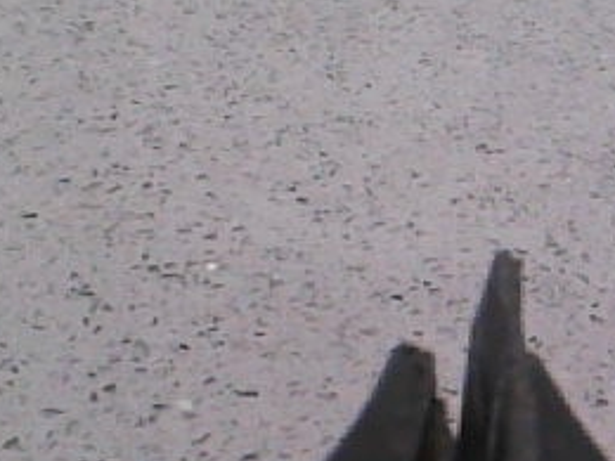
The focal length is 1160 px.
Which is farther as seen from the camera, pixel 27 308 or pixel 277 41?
pixel 277 41

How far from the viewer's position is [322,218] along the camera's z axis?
248mm

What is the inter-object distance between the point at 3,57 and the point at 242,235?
9.3cm

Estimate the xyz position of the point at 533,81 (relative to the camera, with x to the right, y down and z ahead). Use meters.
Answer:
(0.060, -0.040, 0.306)

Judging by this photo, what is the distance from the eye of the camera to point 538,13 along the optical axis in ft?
1.130

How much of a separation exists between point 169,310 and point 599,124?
12.9cm

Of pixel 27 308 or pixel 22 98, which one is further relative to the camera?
pixel 22 98

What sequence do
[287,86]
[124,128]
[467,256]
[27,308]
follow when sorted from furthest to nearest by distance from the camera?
[287,86]
[124,128]
[467,256]
[27,308]

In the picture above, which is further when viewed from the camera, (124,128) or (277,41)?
(277,41)

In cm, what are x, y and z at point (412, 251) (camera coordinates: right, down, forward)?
(2.2, 0.4, 24.0)

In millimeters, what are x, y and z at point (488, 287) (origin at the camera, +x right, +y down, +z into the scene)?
(20, 7, 131)

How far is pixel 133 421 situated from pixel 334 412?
0.033 m

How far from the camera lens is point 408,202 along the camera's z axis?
255mm

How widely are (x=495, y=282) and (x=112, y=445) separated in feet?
0.283

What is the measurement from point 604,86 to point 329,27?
7.9cm

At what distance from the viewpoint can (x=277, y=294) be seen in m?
0.226

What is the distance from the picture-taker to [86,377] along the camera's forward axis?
20.6cm

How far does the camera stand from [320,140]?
27.4cm

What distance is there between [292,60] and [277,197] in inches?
2.56

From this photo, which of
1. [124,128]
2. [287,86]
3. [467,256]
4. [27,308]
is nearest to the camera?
[27,308]

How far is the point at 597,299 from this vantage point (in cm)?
23.0

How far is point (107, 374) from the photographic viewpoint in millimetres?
206

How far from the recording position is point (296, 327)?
0.718ft
